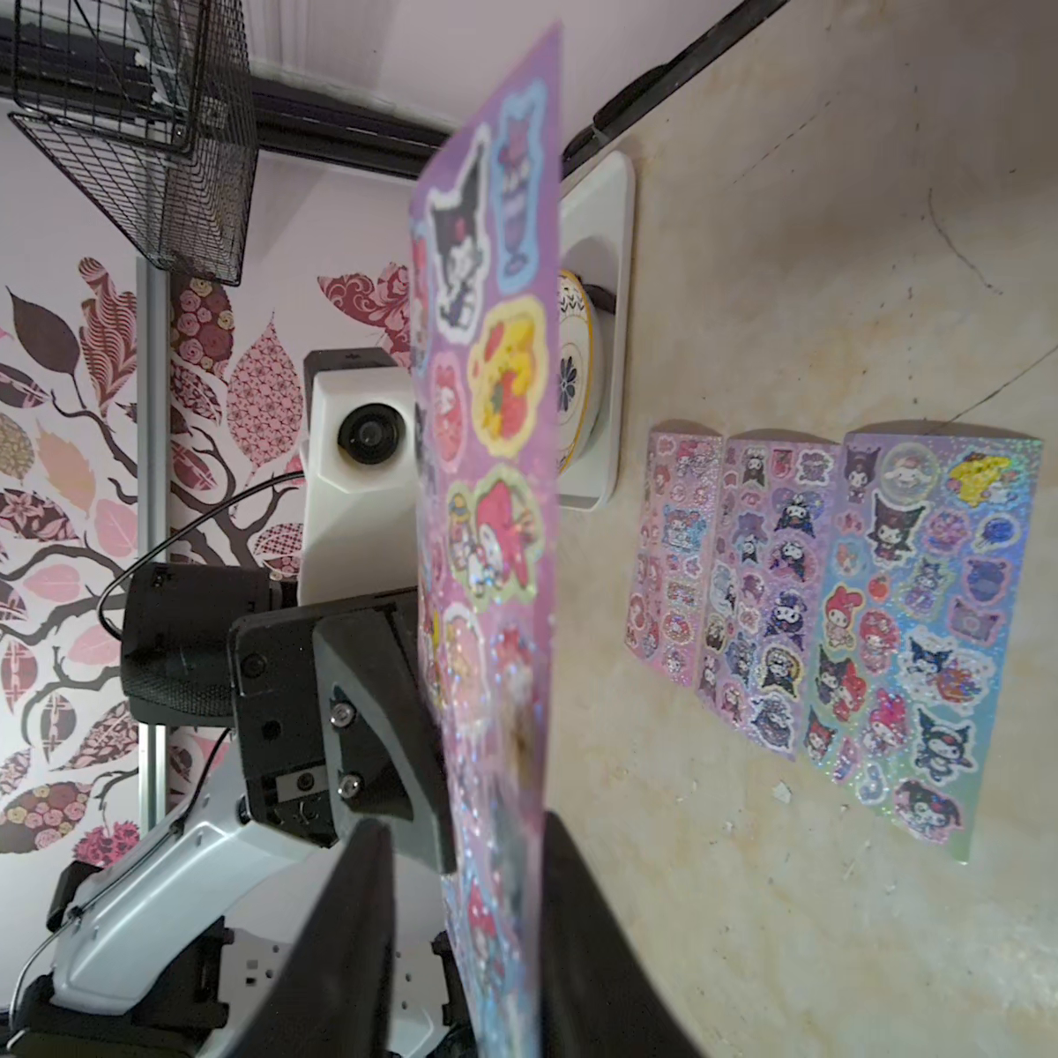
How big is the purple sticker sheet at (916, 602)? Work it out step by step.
Real size ≈ 16.8 cm
Edge pixels: (880, 812), (946, 437)
Apparent size = √((946 - 880)² + (812 - 437)²) = 381 px
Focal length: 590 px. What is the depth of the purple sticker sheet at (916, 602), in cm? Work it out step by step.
Distance from the camera = focal length · real size / apparent size = 590 · 16.8 / 381 = 26.0 cm
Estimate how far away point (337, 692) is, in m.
0.175
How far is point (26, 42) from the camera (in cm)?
53.7
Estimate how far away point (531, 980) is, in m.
0.083
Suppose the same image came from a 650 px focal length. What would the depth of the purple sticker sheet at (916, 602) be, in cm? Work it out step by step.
Distance from the camera = focal length · real size / apparent size = 650 · 16.8 / 381 = 28.7 cm
